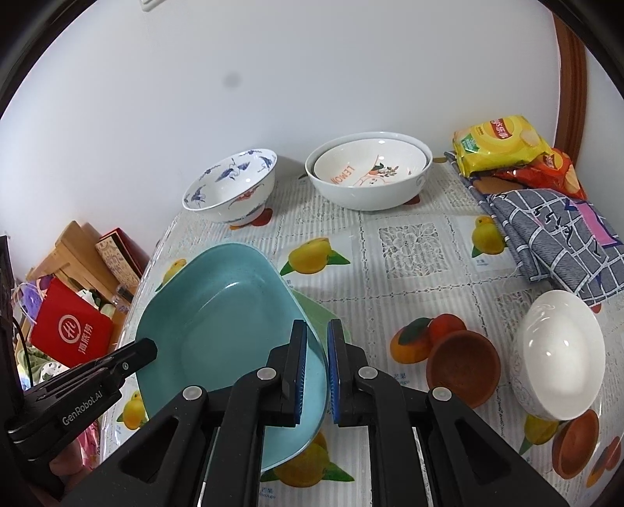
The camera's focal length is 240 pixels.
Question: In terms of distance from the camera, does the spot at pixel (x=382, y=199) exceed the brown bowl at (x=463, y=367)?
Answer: yes

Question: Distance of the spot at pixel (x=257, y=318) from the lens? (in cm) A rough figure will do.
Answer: 16 centimeters

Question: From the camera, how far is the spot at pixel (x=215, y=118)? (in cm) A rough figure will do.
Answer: 37 centimeters

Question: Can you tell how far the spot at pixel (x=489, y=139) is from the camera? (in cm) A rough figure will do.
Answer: 28 centimeters

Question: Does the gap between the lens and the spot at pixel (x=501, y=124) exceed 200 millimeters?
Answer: yes

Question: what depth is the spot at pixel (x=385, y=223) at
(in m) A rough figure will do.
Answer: 0.31 meters

